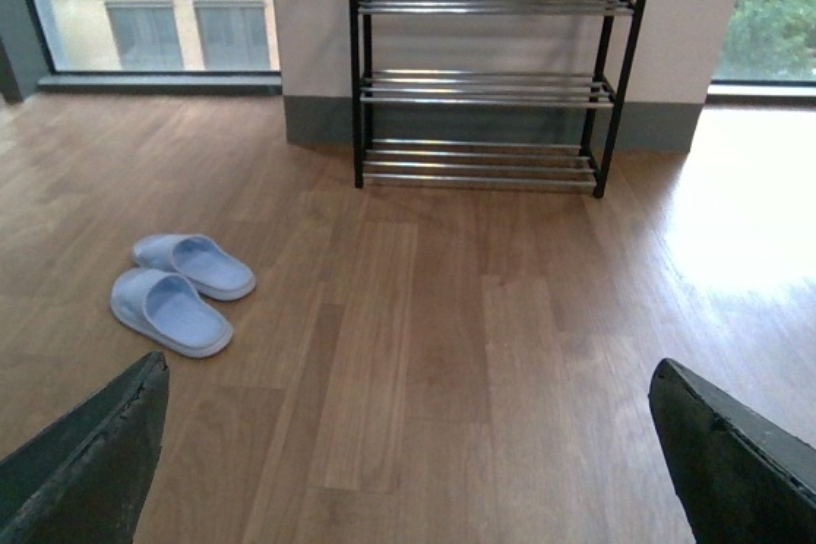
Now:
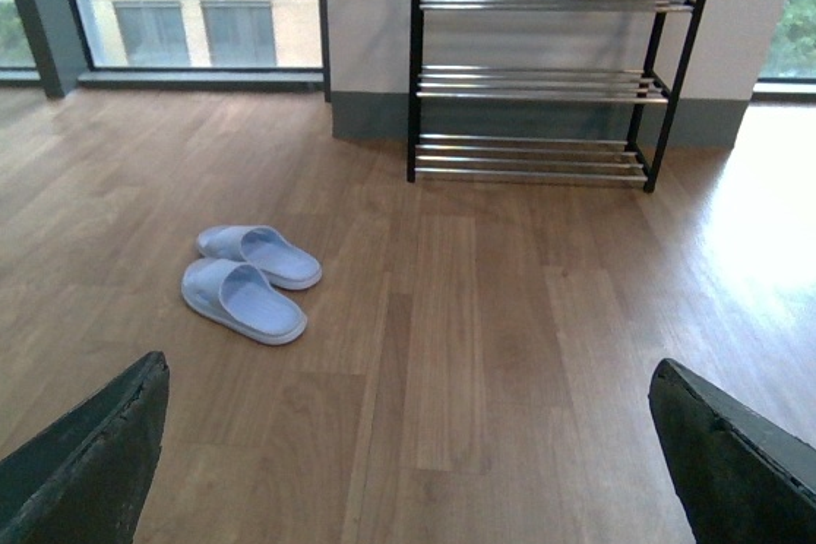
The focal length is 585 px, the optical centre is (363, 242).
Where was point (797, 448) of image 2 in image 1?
on the gripper
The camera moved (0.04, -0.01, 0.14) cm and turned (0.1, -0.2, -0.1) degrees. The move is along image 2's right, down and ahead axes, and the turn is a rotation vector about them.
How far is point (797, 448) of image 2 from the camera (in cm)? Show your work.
Match in image 1: it moves with the camera, so can't triangulate
Estimated depth ≈ 7.4 cm
